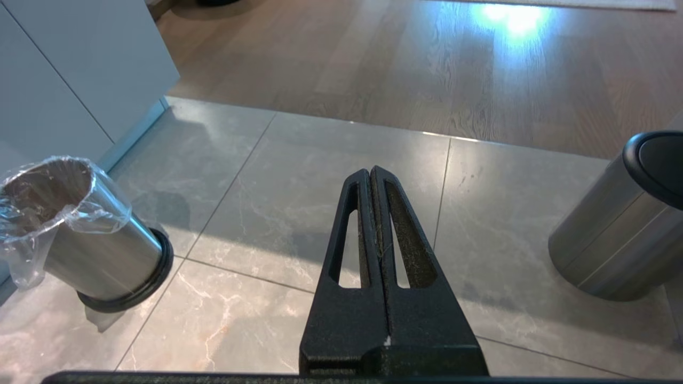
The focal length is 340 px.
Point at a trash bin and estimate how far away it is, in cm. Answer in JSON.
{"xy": [74, 235], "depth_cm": 60.8}
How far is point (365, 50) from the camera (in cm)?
139.6
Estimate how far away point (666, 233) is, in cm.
56.6
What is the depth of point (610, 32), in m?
1.394
